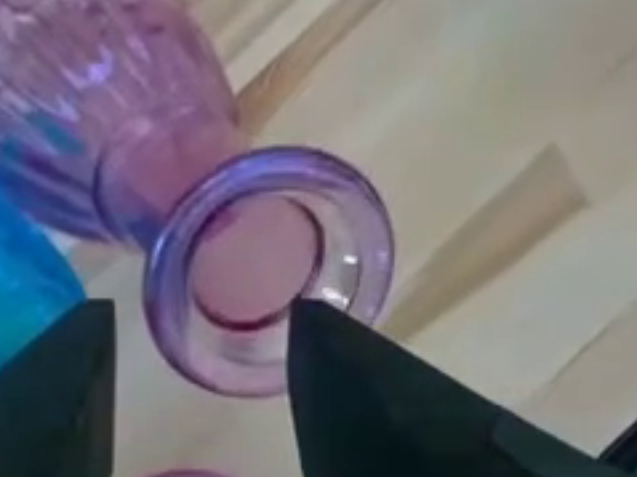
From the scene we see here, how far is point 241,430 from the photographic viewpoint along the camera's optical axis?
303 millimetres

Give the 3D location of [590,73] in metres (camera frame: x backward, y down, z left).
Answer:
(-0.315, -0.057, -0.090)

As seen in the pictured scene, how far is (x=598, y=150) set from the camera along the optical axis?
1.079 feet

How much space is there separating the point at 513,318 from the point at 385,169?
86 millimetres

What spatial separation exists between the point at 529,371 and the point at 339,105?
140 millimetres

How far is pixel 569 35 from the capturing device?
305 millimetres

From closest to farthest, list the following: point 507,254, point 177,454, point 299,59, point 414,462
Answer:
point 414,462 → point 299,59 → point 177,454 → point 507,254

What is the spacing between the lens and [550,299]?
1.130ft

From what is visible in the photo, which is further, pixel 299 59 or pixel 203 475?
pixel 203 475

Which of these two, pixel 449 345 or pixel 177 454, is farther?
pixel 449 345

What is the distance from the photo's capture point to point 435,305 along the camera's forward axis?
1.054 feet

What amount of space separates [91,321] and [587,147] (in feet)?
0.86

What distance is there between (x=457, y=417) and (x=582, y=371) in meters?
0.30

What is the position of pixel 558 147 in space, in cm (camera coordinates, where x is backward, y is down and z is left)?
(-32.0, -3.2, -8.0)

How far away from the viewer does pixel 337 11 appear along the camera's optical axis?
0.863ft

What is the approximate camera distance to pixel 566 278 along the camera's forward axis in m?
0.34

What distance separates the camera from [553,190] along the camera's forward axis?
1.070ft
